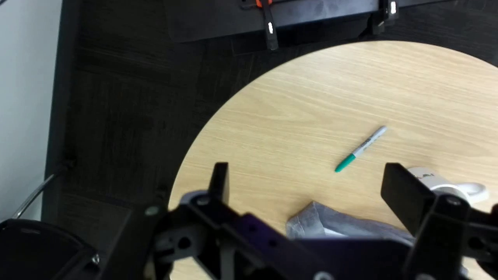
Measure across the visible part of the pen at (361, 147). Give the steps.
Real size ≈ 13.6 cm
Opposite edges: (335, 171), (386, 126)
Apparent size = √((386 - 335)² + (171 - 126)²) = 68 px
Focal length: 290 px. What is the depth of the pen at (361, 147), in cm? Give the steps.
Depth = focal length · real size / apparent size = 290 · 13.6 / 68 = 58.0 cm
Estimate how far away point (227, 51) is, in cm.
132.8
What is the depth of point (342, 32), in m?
1.064
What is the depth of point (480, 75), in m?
0.549
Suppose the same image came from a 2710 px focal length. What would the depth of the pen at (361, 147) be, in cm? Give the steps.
Depth = focal length · real size / apparent size = 2710 · 13.6 / 68 = 542.0 cm
